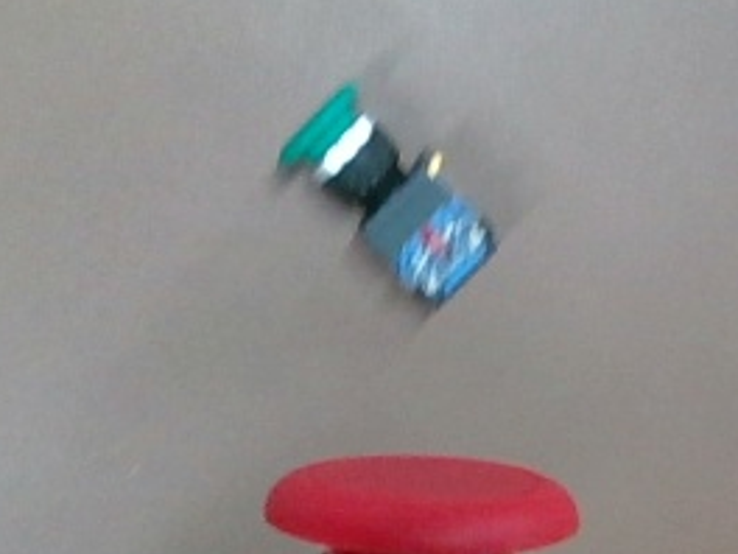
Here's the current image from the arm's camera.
Query: What's the camera depth reading for the spot at pixel [76, 449] (cm)?
Result: 42.3
Query: Guess how far the red cap at pixel [423, 505] is from the lens. (Unit: cm)
Result: 12.6
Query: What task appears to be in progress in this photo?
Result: The camera appears to be approaching an item on a plain surface, possibly in order to pick it up.
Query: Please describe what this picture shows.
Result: A slightly blurry view shows a green-topped push button with a white collar and a black, grey and blue body on a plain greyish surface, with a rounded red object at the bottom edge.
Query: Is the spot at pixel [34, 493] at less than 81 cm from the camera?
Result: Yes.
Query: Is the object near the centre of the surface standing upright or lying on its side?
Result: Lying on its side
